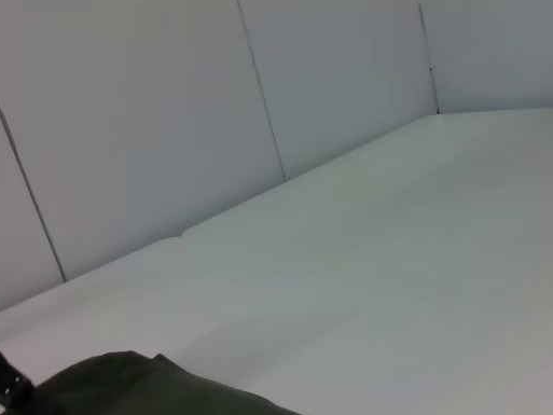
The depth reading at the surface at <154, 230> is 94.6 centimeters.
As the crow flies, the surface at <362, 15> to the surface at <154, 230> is 52.2 centimeters.
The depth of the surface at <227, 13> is 98.1 centimeters.
